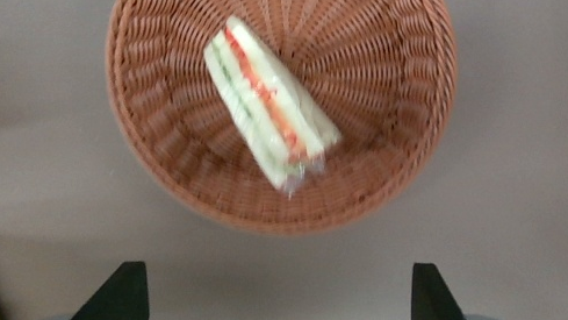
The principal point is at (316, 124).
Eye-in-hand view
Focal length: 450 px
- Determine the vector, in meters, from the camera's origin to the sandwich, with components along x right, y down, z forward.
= (-0.037, -0.017, 0.343)
